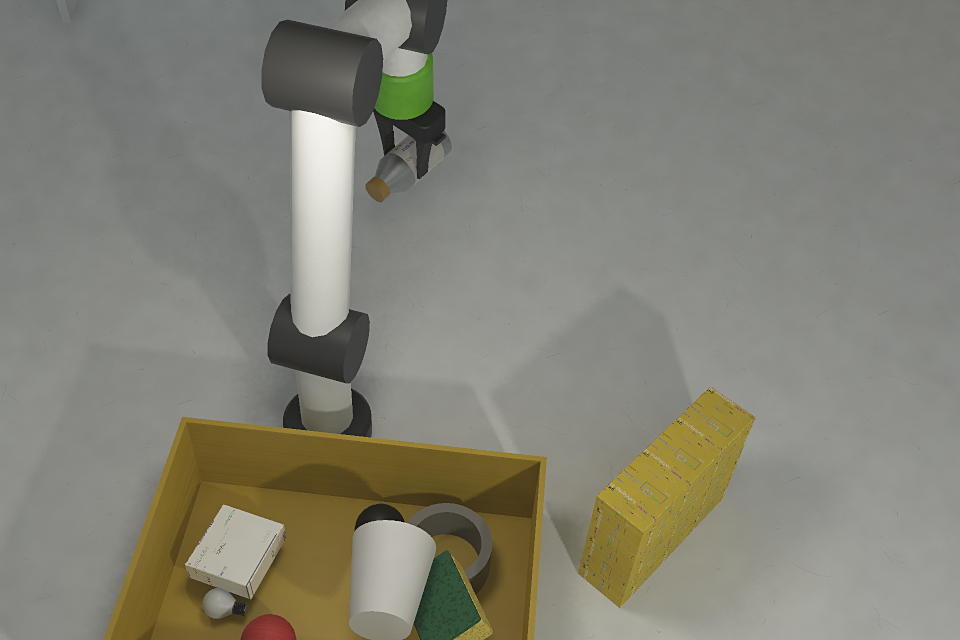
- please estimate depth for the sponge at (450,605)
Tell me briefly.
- Roughly 1.06 m.
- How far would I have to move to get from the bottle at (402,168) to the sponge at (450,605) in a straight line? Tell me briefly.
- That's roughly 0.54 m.
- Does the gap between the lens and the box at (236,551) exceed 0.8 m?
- Yes
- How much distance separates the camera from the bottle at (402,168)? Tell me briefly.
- 1.32 m or so.
